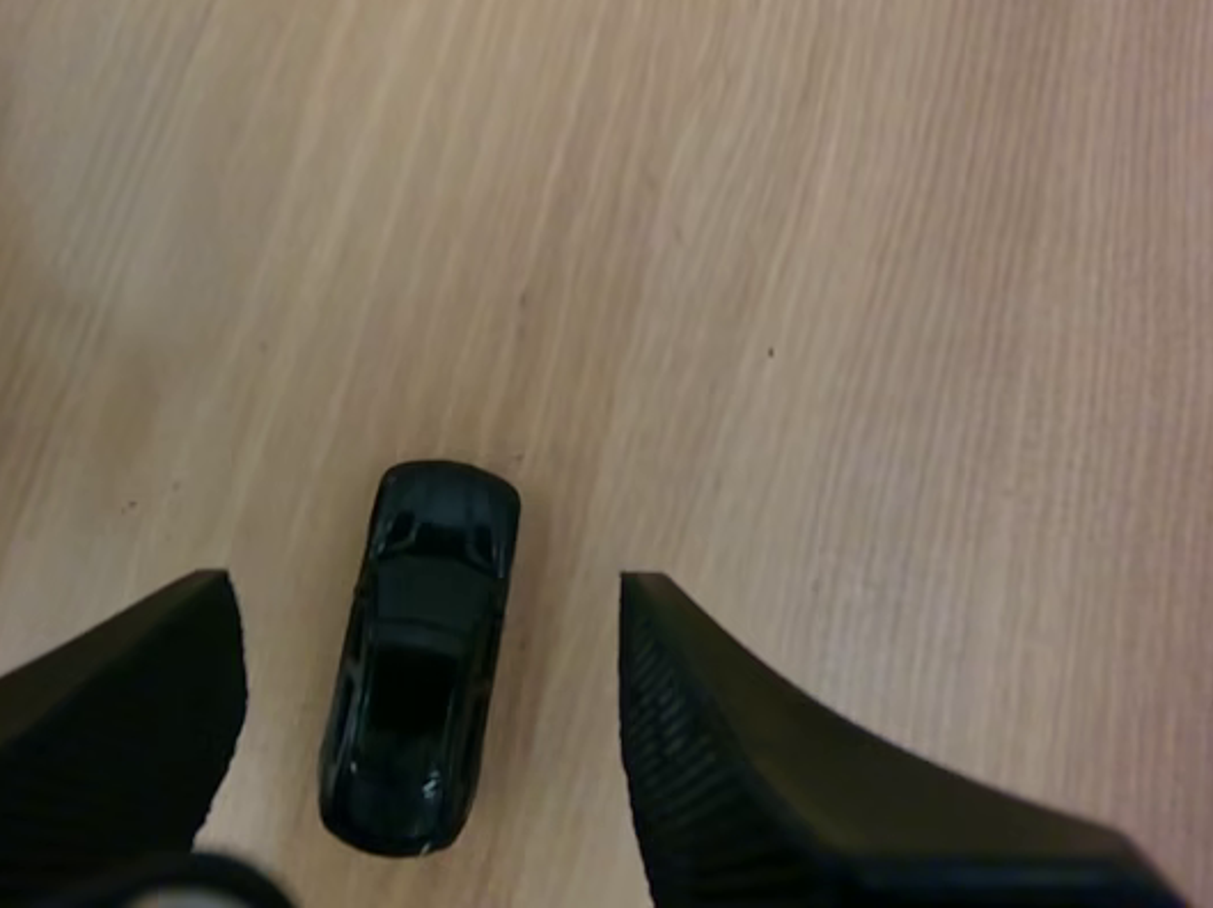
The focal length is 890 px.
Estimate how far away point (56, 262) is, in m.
0.180
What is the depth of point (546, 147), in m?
0.189
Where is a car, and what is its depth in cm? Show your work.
Pixel: (420, 654)
Endpoints: (381, 854), (459, 463)
Span in the image = √((459 - 381)² + (854 - 463)²) = 399 px
True span ≈ 6.7 cm
Depth = focal length · true span / span in the image = 890 · 6.7 / 399 = 14.9 cm
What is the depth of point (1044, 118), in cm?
19.7
